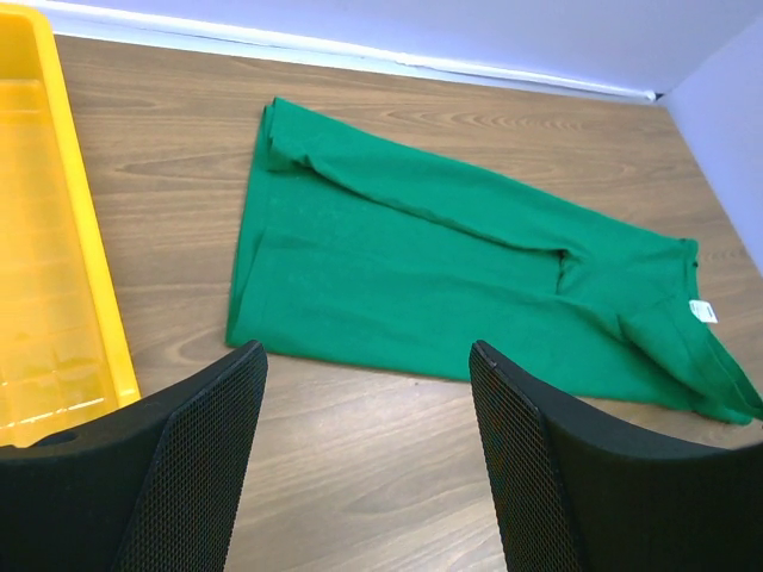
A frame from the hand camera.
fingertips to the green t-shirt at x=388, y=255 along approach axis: 23.6 cm
